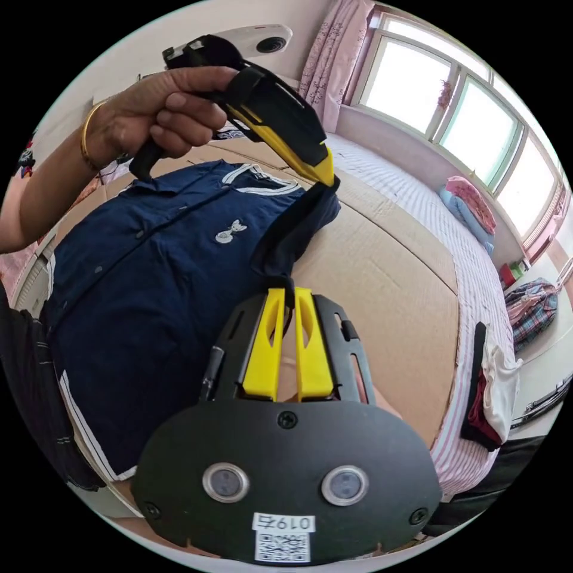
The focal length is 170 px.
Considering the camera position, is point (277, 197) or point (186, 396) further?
point (277, 197)

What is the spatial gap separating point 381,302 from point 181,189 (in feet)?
2.594

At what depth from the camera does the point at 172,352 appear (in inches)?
9.90

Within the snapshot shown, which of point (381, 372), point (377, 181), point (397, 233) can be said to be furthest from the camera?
point (377, 181)

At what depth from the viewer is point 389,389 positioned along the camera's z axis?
0.972ft

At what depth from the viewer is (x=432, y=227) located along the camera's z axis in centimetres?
90.9

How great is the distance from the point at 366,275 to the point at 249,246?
34.0 cm

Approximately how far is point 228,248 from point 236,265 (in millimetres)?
59

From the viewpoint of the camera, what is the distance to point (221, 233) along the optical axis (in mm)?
419

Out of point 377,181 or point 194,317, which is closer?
point 194,317

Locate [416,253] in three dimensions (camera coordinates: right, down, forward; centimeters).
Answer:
(56.5, -15.5, 59.4)

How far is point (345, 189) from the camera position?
0.743 meters

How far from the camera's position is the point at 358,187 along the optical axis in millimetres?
799

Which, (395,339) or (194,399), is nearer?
(194,399)

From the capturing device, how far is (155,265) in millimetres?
326

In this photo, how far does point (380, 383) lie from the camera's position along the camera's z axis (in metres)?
0.301

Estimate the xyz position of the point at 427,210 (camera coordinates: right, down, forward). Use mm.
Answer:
(1229, -691, 1072)

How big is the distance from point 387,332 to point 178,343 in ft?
1.530

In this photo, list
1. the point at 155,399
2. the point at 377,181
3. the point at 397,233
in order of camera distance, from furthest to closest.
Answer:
the point at 377,181, the point at 397,233, the point at 155,399

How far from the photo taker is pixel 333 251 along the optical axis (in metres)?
0.485

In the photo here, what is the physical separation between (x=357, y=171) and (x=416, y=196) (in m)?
0.711

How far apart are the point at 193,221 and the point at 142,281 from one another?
22.4cm

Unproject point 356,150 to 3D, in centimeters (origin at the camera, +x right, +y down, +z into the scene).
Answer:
(94.0, -188.8, 169.9)
